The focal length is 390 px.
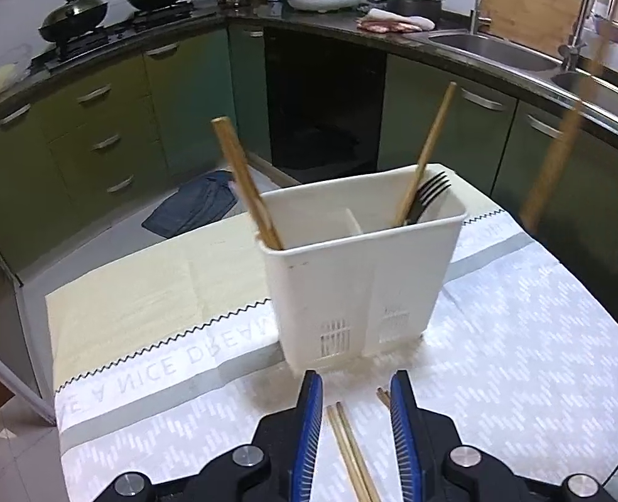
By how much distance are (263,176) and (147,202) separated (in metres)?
0.597

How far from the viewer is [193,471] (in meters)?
0.275

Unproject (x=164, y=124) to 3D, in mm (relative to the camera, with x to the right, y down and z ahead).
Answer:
(-662, -577, 1603)

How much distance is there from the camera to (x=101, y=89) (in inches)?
51.06

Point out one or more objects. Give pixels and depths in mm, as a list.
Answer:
- sink (610,97): 825 mm
- white utensil caddy (358,279): 263 mm
- black fork (431,195): 283 mm
- white patterned cloth (515,380): 317 mm

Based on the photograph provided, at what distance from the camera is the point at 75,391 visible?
0.329m

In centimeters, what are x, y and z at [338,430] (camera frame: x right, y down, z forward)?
(2.3, 15.0, 29.8)

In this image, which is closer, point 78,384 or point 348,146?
point 78,384

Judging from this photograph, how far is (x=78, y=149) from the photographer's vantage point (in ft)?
4.486

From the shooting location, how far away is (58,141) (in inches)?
50.27

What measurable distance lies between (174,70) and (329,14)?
68.6cm

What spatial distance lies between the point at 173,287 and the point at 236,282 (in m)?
0.076

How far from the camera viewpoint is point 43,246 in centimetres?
145.9

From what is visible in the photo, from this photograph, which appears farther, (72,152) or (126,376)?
(72,152)

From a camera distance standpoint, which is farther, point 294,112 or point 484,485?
point 294,112

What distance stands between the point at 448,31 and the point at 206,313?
1206mm

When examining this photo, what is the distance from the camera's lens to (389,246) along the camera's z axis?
0.805 feet

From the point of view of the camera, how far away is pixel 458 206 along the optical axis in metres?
0.262
